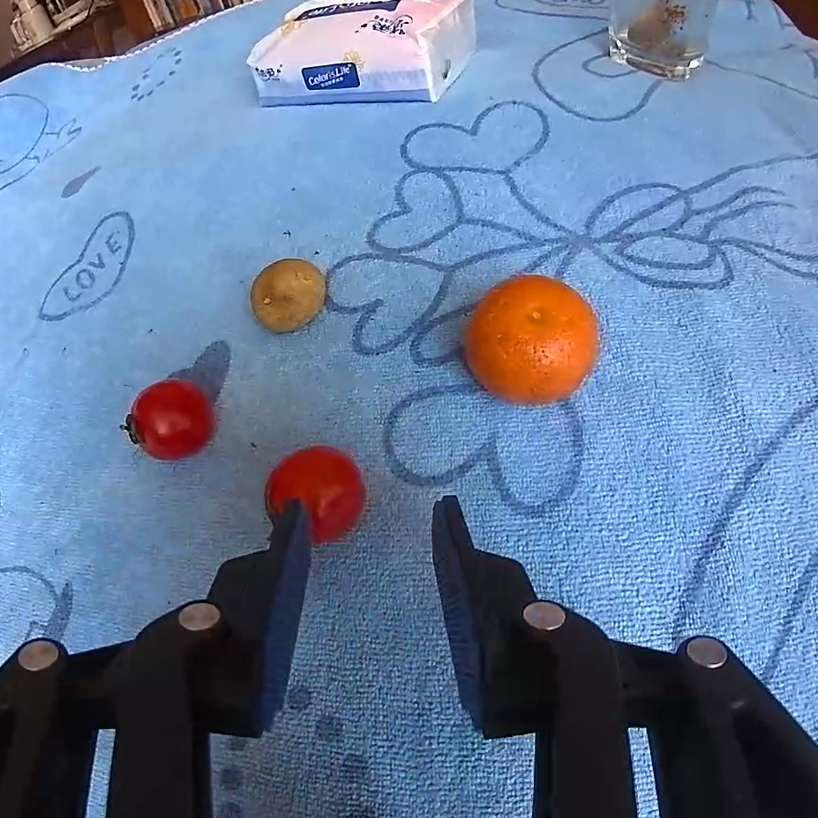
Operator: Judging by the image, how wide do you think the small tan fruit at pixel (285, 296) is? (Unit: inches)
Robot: Roughly 1.1 inches
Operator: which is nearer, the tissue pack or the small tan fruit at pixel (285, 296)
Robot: The small tan fruit
